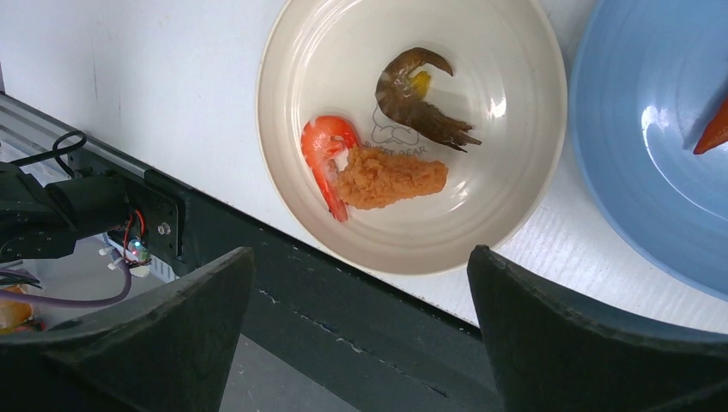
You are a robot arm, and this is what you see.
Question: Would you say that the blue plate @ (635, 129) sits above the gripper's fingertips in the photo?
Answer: yes

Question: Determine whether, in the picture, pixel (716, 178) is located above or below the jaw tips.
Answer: above

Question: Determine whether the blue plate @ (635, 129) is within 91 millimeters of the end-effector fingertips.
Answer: no

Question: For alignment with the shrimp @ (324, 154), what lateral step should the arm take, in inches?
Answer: left 1.1

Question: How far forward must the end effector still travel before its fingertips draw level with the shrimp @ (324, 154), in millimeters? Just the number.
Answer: 119

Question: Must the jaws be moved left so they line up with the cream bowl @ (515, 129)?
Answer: no

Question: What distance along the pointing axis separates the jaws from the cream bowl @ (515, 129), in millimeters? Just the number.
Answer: 87

